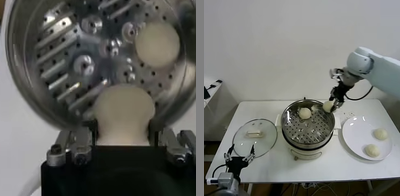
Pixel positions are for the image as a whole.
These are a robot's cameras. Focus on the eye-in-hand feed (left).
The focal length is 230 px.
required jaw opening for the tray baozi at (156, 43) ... 0.073 metres.
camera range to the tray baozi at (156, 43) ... 0.360 metres.
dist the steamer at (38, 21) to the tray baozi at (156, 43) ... 0.200 metres.
